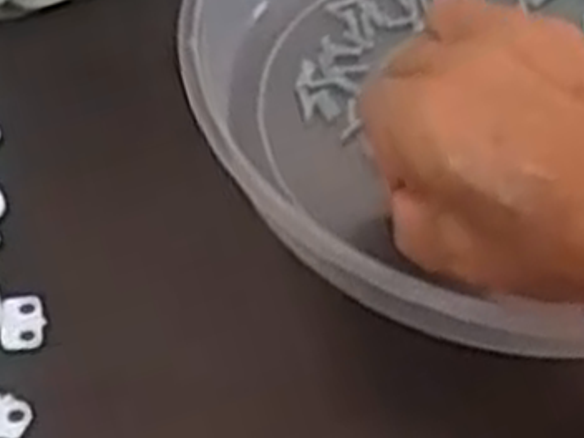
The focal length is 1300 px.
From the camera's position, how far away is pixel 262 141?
449mm

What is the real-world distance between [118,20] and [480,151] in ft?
0.64

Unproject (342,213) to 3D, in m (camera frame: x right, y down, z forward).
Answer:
(0.017, -0.002, 0.432)

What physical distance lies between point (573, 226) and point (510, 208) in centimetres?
1.8

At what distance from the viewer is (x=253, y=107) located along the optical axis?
0.46 metres

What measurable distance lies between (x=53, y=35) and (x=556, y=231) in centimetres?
23.0

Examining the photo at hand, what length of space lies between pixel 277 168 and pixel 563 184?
127 millimetres

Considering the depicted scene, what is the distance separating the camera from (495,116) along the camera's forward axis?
1.162 feet

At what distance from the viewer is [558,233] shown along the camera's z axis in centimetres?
34.2

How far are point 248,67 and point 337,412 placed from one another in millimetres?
128

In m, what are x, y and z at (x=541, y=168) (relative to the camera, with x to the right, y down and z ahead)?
(0.067, -0.013, 0.346)

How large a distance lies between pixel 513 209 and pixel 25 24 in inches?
8.96

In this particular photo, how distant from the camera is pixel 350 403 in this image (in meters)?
0.45

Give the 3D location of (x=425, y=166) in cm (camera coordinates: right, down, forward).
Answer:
(3.7, -1.4, 35.7)

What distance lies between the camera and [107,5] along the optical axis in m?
0.50

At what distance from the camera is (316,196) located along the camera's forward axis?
437mm

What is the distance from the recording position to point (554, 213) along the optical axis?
0.34 meters

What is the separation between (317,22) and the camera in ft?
1.61
